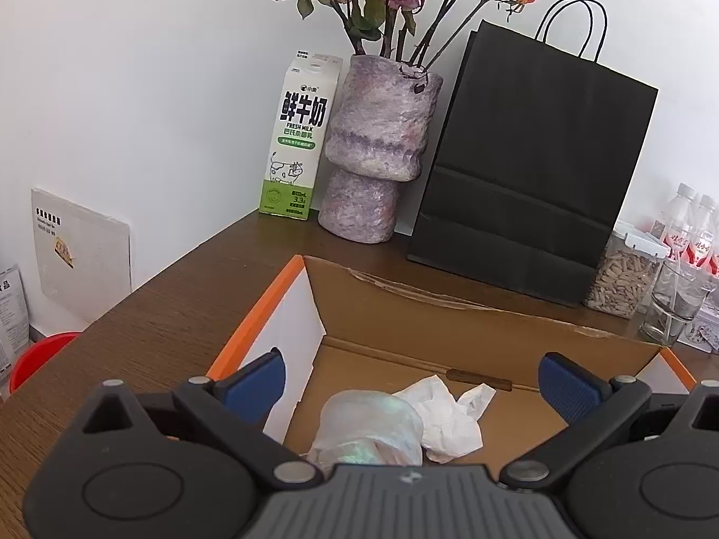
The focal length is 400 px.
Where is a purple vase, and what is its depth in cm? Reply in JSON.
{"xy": [376, 143], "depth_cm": 46.4}
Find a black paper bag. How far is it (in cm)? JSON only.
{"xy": [544, 131], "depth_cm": 45.9}
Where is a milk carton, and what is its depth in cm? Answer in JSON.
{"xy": [307, 95], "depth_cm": 47.6}
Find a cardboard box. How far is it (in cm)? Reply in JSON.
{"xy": [342, 328], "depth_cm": 30.3}
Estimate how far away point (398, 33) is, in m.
0.414
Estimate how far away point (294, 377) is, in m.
0.233
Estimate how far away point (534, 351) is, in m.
0.307
